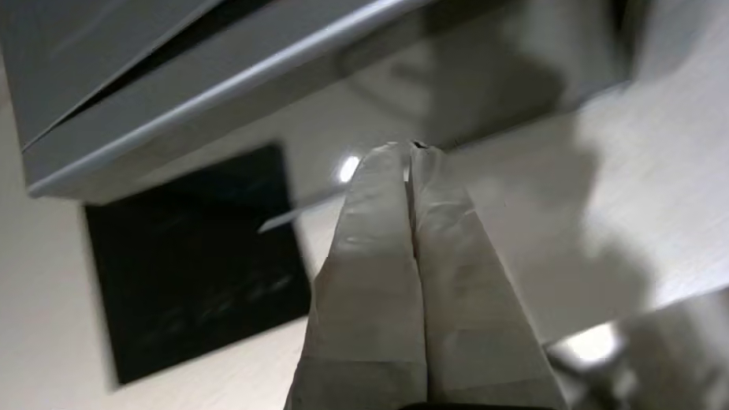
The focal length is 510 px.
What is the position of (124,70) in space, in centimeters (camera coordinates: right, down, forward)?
(-13.5, -7.5, 28.0)

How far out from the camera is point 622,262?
16.64 inches

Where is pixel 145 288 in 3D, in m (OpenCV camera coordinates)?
(-0.275, 0.104, 0.633)

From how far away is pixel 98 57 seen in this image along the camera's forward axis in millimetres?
290

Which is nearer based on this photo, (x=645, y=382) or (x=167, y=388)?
(x=645, y=382)

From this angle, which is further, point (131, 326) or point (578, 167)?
point (131, 326)

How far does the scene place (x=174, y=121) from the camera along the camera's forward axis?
0.273m

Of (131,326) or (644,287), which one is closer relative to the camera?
(644,287)

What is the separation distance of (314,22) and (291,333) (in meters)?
0.380

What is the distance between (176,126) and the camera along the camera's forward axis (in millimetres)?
277

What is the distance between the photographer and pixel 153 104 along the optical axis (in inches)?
10.79

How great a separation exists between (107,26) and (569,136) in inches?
14.49

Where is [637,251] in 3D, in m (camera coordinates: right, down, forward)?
(0.222, 0.038, 0.419)

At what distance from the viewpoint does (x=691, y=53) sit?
41.6 cm

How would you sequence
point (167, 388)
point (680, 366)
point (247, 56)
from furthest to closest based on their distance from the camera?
point (167, 388)
point (680, 366)
point (247, 56)

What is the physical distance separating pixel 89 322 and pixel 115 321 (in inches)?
2.09

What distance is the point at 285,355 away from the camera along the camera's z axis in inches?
21.35

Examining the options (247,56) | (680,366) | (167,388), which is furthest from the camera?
(167,388)

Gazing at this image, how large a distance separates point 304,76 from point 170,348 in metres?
0.466

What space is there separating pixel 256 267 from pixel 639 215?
0.378 meters

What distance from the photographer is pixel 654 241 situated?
415 mm

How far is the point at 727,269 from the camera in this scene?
39.3cm

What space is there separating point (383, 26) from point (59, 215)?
0.667 meters
